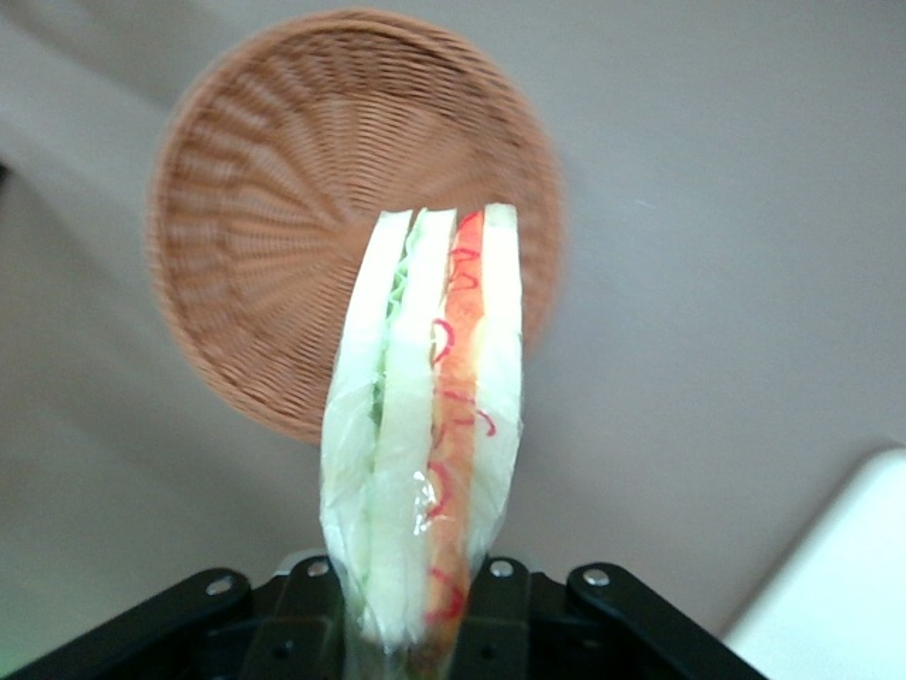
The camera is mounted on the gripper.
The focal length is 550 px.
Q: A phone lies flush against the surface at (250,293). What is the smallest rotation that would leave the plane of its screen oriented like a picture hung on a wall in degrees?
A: 85
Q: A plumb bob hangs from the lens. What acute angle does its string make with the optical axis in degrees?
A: 8
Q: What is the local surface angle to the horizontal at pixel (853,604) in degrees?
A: 1
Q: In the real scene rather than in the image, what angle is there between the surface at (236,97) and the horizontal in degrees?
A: 56
